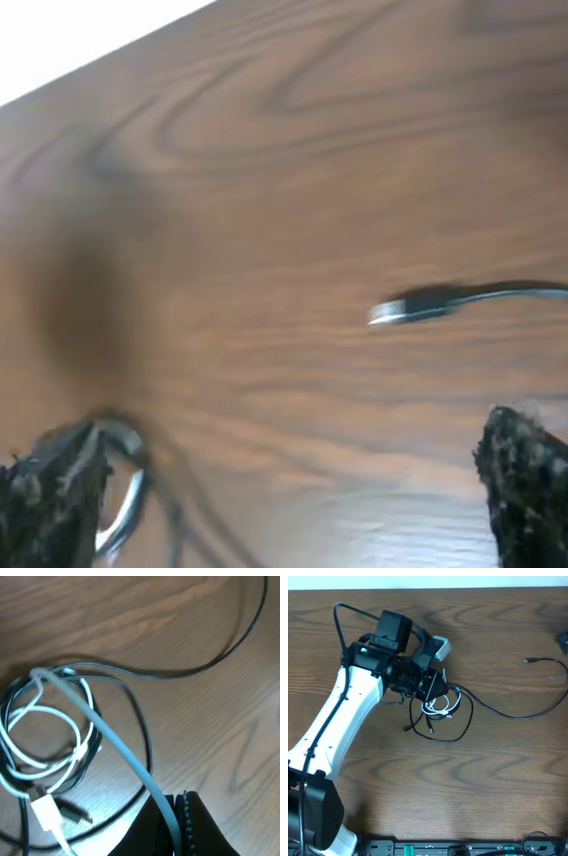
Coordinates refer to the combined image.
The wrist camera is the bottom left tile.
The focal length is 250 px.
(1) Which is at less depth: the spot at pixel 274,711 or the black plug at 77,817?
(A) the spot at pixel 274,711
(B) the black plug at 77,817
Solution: (B)
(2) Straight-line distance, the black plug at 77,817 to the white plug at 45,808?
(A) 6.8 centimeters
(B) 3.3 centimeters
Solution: (B)
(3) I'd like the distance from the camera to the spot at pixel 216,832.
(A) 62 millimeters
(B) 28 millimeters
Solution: (A)
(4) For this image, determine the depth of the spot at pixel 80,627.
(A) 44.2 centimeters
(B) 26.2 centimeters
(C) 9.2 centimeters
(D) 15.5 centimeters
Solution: (B)
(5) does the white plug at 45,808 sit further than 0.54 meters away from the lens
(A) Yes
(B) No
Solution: (B)
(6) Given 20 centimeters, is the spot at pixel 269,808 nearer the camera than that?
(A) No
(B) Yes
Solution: (A)
